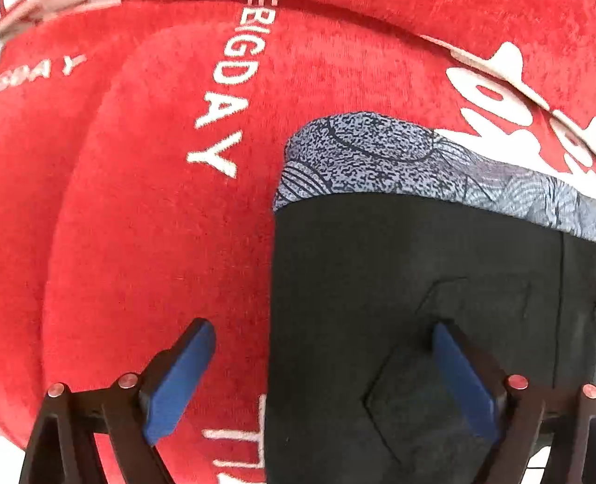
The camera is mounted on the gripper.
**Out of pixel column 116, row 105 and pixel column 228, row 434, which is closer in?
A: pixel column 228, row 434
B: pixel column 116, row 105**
A

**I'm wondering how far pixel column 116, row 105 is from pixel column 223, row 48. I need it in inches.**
3 inches.

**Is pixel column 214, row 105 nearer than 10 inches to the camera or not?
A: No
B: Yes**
B

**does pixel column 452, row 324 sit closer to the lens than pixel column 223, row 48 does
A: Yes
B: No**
A

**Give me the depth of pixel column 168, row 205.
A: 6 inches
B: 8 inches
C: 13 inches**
A

